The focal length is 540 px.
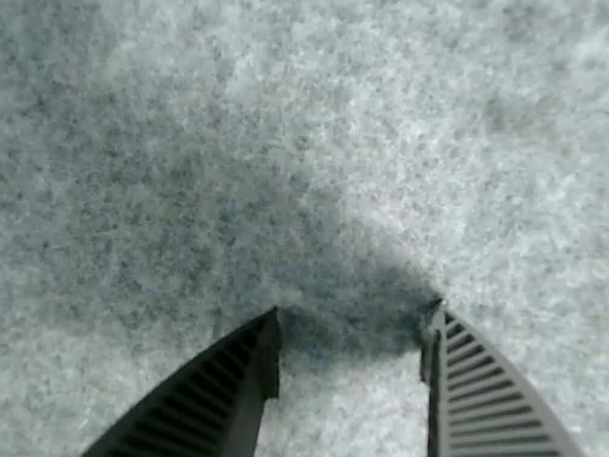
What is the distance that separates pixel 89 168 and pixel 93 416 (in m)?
0.060

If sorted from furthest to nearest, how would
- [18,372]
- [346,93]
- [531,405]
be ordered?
[18,372] > [346,93] > [531,405]

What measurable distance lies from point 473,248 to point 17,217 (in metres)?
0.103

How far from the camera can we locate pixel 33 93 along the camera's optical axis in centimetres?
12.1

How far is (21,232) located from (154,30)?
0.183 feet

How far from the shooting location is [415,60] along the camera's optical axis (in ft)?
0.360

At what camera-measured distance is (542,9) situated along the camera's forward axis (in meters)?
0.106

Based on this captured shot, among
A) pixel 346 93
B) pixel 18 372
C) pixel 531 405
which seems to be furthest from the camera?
pixel 18 372

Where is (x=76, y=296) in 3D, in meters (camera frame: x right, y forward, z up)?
(-0.053, 0.127, -0.016)

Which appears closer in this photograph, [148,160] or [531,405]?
[531,405]

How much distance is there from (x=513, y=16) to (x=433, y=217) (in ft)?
0.136

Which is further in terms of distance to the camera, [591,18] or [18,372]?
[18,372]

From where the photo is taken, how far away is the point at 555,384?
4.65 inches

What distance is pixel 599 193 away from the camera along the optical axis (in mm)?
110

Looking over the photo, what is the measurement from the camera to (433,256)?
115 millimetres

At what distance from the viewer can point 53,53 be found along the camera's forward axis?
118mm

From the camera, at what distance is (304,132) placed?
113 mm

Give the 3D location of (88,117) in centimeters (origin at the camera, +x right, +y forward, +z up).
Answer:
(-4.7, 12.0, 2.4)

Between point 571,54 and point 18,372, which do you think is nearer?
point 571,54

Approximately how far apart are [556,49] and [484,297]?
0.051m

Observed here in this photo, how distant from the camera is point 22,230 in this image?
12.7 cm

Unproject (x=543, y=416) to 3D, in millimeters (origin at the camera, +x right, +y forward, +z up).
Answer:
(38, 85, -30)

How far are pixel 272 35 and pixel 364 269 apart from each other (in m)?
0.052
